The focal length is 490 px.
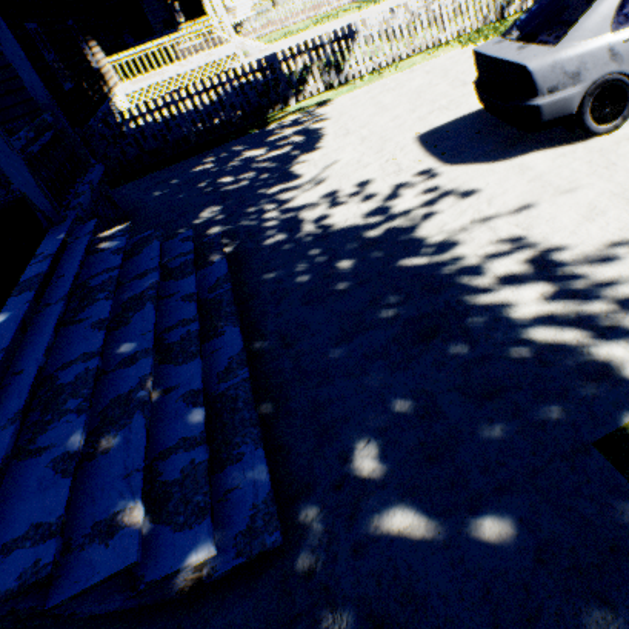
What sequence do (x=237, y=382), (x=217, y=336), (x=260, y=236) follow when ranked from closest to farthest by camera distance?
(x=237, y=382), (x=217, y=336), (x=260, y=236)

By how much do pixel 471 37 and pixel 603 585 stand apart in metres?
12.3

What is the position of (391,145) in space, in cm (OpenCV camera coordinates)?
(123, -271, 746)

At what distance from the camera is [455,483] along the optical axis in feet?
9.73

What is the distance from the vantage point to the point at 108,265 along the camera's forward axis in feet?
17.8

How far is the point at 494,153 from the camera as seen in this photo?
599 cm

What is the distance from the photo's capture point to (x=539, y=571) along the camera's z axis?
8.10 ft

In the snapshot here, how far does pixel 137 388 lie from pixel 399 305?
217cm

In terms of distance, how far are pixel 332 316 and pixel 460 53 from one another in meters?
9.11

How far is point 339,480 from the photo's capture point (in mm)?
3307

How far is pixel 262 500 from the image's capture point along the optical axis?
10.5ft

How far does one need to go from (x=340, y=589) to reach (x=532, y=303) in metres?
2.38

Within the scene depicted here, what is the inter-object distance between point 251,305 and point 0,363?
2.16m

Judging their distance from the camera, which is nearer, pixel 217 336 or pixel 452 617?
pixel 452 617

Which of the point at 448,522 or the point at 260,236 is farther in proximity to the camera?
the point at 260,236

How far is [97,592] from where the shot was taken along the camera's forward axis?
2944 mm

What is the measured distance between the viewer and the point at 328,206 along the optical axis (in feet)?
21.4

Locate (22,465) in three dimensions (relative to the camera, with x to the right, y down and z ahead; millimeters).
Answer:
(-1715, 861, 3352)

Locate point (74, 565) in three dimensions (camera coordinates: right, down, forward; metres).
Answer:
(-1.19, 1.24, 2.89)

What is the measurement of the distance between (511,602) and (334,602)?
0.89 metres

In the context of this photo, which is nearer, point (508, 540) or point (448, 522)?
point (508, 540)

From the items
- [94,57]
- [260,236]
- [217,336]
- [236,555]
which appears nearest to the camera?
[236,555]

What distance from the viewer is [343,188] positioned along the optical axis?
681 centimetres
